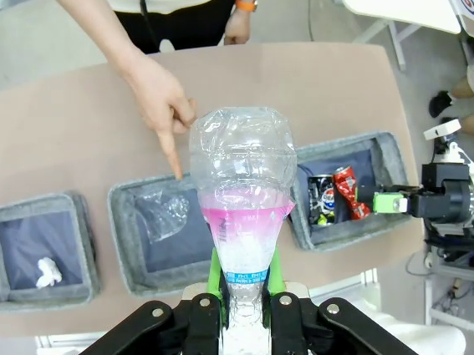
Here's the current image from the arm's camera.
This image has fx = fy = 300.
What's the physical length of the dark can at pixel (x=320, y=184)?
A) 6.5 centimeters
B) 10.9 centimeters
B
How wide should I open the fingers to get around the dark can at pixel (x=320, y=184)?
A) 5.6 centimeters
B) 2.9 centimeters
A
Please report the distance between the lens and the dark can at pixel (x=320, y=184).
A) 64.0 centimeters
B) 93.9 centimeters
A
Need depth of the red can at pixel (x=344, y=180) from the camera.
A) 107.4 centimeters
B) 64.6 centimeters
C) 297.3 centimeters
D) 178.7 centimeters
B
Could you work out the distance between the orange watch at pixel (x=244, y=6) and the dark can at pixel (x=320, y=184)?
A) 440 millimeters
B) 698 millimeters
A
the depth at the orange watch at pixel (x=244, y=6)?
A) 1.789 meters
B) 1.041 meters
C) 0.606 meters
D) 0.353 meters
C
